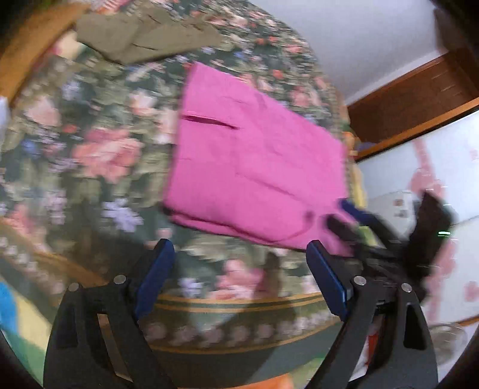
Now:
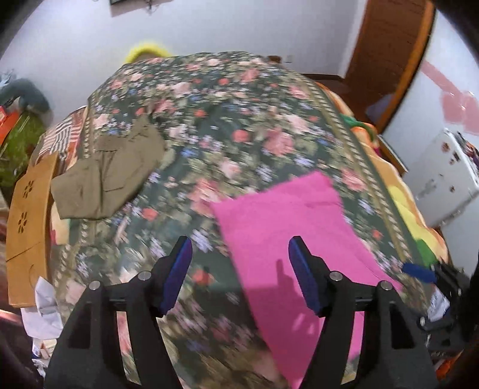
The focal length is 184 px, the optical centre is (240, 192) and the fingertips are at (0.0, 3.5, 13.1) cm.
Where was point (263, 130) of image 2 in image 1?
[294, 82]
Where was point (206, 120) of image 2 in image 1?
[261, 48]
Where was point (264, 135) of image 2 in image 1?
[295, 85]
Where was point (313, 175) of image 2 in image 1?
[326, 134]
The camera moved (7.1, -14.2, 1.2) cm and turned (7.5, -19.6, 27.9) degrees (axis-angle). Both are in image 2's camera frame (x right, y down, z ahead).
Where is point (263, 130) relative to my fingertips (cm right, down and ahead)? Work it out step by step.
Same point in image 1: (294, 82)
Lens distortion: too large to triangulate
Depth by eye ≈ 31.3 cm
Right of the camera ≈ 4.1 cm
Down from the camera ≈ -11.0 cm
From the fingertips = (right, down, depth) − fingertips = (4.1, -11.0, 31.3) − (0.0, 3.5, 13.1) = (4.1, -14.5, 18.2) cm
Between the fingers? no
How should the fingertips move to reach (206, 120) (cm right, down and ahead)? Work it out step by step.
Same point in image 1: (261, 48)
Lens distortion: too large to triangulate
Depth by eye ≈ 31.2 cm
Right of the camera ≈ -6.2 cm
Down from the camera ≈ -13.1 cm
From the fingertips = (right, down, depth) − fingertips = (-6.2, -13.1, 31.2) − (0.0, 3.5, 13.1) = (-6.2, -16.6, 18.1) cm
Between the fingers? no
